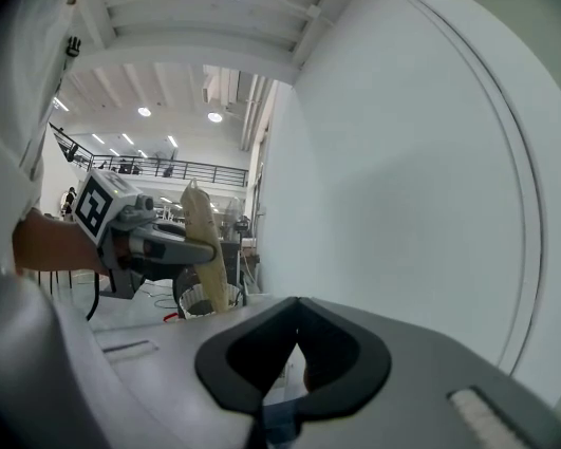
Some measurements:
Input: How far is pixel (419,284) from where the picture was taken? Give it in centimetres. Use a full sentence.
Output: The depth of pixel (419,284) is 24 centimeters.
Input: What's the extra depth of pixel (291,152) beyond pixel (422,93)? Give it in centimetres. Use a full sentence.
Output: The range offset of pixel (291,152) beyond pixel (422,93) is 91 centimeters.
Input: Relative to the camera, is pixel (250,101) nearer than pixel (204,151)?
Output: yes
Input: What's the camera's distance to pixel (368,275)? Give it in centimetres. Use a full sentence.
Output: The depth of pixel (368,275) is 37 centimeters.
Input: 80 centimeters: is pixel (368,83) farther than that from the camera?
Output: no
